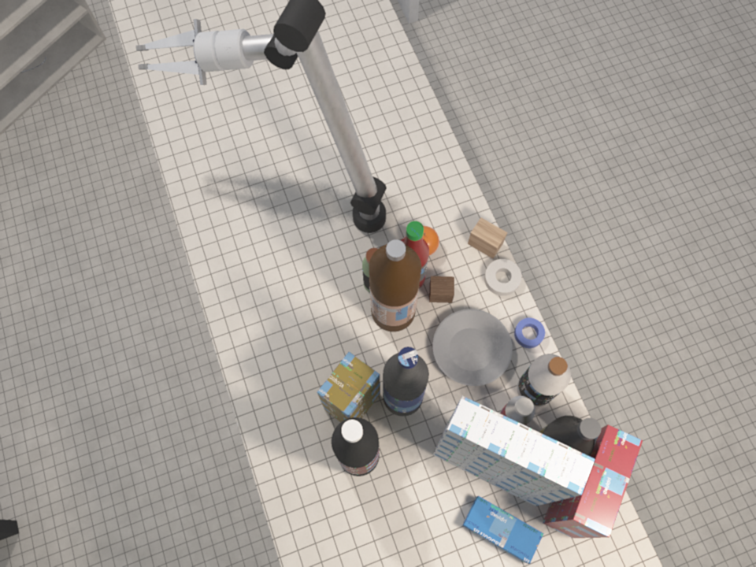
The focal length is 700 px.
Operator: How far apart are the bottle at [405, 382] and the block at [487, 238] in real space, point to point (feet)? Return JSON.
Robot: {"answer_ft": 1.3}
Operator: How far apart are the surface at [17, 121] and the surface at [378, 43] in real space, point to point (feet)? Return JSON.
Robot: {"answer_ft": 4.5}
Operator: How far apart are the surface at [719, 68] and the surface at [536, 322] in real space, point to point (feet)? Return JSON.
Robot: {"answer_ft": 5.0}
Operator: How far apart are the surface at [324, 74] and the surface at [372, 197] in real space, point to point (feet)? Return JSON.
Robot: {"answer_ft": 1.1}
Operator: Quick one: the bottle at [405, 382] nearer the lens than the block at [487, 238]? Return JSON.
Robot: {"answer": true}
